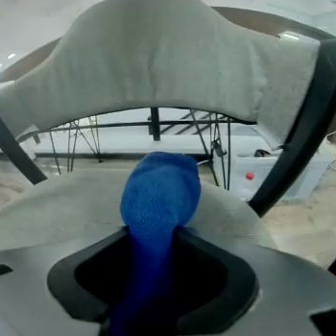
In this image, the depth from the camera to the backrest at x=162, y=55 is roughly 22.5 cm.
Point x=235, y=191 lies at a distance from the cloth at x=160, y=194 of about 59.9 cm.
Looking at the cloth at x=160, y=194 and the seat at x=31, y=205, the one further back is the seat.
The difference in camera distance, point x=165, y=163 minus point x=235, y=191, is -48.5 cm.
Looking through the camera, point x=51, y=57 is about 19.6 cm away.
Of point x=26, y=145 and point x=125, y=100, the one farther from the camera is point x=26, y=145.
